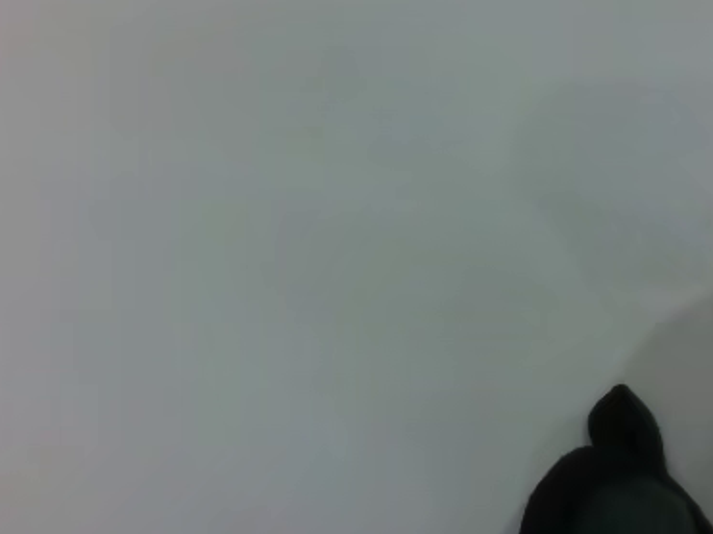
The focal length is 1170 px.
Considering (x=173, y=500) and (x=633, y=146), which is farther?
(x=633, y=146)

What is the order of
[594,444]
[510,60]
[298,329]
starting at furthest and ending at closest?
[510,60] > [298,329] > [594,444]

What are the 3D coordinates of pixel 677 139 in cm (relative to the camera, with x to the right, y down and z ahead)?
(8.1, -3.2, 29.5)

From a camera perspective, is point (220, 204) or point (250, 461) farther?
point (220, 204)

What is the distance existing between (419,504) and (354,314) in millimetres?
52

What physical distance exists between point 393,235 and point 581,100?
6.3 cm

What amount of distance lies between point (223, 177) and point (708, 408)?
0.457ft

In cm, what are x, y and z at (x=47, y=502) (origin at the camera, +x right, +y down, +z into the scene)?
(-7.0, 5.4, 26.9)

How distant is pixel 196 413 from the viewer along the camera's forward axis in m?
0.275

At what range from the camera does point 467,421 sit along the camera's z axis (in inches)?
10.25

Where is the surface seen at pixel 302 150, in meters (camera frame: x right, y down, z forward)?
(-0.014, -0.031, 0.315)

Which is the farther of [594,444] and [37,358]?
[37,358]

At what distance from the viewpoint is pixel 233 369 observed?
0.918 ft

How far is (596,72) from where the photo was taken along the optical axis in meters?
0.312

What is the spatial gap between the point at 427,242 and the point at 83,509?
103mm

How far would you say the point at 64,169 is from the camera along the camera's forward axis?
327mm

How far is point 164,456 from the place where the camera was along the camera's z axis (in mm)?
270

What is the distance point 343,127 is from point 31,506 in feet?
0.411

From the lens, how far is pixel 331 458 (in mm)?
262

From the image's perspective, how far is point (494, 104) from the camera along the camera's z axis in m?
0.312

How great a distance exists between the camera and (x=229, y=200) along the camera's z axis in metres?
0.310

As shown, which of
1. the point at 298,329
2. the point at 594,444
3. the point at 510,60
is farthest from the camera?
the point at 510,60
